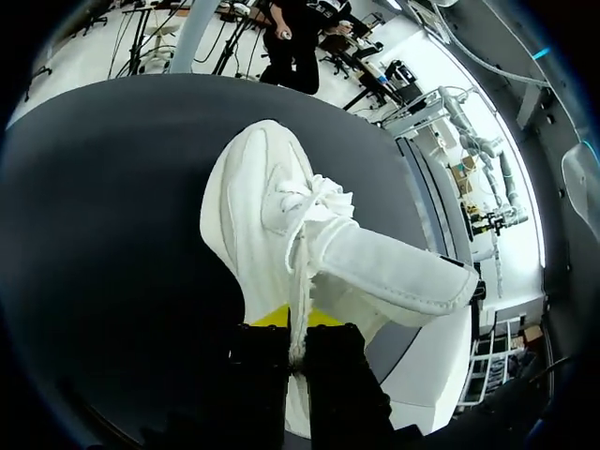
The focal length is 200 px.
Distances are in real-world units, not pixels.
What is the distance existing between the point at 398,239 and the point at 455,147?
424.0 centimetres

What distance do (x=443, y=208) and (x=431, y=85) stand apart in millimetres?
4101

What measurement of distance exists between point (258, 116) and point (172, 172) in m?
0.183

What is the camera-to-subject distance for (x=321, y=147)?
375mm

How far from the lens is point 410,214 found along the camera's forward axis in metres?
0.561

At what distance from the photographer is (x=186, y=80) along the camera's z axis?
0.230 m

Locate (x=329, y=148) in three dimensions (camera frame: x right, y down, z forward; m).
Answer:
(0.066, -0.172, 0.391)

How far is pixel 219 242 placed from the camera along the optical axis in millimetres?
145

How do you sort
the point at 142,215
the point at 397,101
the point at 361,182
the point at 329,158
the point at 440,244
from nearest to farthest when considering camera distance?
1. the point at 142,215
2. the point at 329,158
3. the point at 361,182
4. the point at 440,244
5. the point at 397,101

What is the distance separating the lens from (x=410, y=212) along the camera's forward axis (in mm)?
564

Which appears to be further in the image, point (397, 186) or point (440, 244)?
point (440, 244)

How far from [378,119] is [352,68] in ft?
9.656

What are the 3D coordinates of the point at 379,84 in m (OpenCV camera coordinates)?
(0.698, -1.251, 1.260)

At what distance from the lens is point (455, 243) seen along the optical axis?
98.5 cm

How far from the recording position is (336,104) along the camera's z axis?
2446 millimetres

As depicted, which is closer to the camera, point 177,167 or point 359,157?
point 177,167

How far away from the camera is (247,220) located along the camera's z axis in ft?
0.426
